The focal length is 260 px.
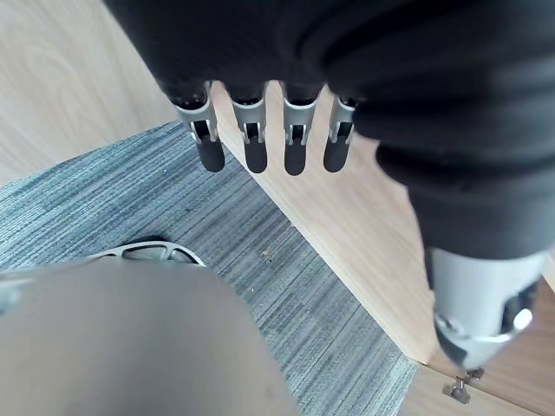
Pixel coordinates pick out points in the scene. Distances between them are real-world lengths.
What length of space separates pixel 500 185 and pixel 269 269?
607mm

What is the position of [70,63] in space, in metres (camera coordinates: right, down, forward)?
(-0.246, -0.173, 0.300)

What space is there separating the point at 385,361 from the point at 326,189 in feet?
1.59

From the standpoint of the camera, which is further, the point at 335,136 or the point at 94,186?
the point at 94,186

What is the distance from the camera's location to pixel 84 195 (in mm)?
526

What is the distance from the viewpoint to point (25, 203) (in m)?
0.49

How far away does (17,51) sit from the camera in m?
0.25

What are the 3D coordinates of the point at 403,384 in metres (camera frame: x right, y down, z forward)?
(0.315, 0.454, 0.711)

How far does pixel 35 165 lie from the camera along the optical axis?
0.44m

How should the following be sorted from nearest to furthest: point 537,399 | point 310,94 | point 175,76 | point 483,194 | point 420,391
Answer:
1. point 483,194
2. point 175,76
3. point 310,94
4. point 537,399
5. point 420,391

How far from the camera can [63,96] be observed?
33.9cm

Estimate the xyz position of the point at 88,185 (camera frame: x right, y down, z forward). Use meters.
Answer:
(-0.397, -0.058, 0.530)

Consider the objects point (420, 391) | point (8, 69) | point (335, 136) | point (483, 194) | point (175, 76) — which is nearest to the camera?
point (483, 194)

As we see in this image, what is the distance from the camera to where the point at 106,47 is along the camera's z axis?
0.31 meters

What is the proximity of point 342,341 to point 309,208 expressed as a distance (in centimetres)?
35.0

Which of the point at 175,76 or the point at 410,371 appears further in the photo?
the point at 410,371

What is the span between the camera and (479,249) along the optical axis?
0.176 ft

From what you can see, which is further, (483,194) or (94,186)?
(94,186)

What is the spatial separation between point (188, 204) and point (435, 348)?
0.71 m

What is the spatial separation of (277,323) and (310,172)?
0.37 meters

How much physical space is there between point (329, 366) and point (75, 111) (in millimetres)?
710

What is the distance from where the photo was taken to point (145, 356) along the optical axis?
0.433ft

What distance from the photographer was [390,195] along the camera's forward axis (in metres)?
0.71
